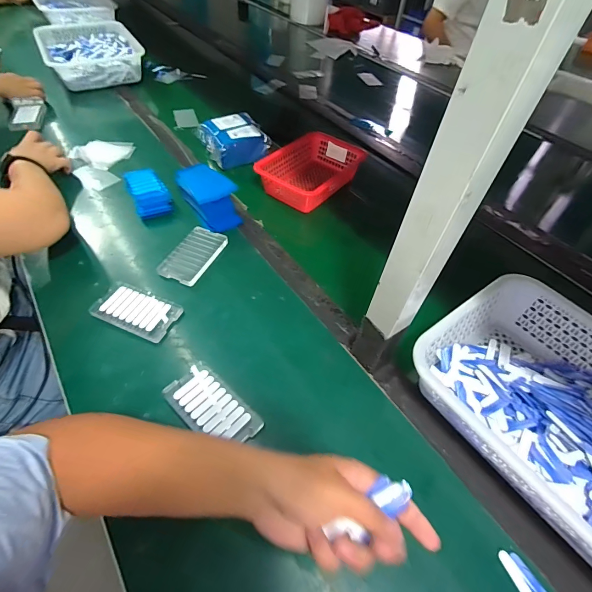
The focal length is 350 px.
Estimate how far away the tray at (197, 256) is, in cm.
60.5
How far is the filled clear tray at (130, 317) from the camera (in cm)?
52.6
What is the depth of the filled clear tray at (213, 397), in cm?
43.5
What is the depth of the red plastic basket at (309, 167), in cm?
76.4
